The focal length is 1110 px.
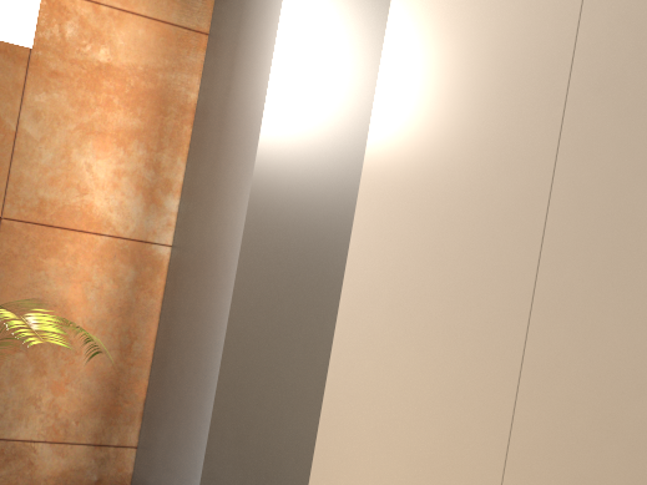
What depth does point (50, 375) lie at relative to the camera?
4658 millimetres

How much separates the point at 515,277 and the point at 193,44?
247 centimetres

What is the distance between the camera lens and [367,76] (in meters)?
3.86

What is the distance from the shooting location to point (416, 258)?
3243 mm

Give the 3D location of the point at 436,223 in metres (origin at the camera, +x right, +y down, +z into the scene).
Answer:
(0.32, -0.05, 3.20)

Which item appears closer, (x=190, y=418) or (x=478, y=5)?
(x=478, y=5)

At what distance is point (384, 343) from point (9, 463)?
2.07m

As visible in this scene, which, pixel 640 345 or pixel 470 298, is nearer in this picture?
pixel 640 345

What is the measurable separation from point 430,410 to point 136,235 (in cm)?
212

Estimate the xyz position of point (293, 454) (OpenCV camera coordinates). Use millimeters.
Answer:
(-106, 738, 3867)

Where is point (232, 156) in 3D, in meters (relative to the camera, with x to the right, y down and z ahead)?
(-0.38, -0.36, 4.62)

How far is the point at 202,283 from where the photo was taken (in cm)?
466

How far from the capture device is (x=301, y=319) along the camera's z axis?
393cm

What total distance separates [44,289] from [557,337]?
2.54m

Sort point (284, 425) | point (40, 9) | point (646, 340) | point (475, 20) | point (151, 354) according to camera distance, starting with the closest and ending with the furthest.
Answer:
1. point (646, 340)
2. point (475, 20)
3. point (284, 425)
4. point (40, 9)
5. point (151, 354)

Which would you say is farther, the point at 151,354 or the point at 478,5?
the point at 151,354

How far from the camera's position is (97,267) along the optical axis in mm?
4743

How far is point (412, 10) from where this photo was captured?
11.3 feet

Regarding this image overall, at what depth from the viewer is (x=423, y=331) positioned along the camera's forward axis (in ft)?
10.4

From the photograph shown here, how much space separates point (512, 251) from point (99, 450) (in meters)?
2.55

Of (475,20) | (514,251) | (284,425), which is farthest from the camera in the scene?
(284,425)

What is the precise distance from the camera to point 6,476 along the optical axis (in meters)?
4.58

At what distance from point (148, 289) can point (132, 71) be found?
97cm
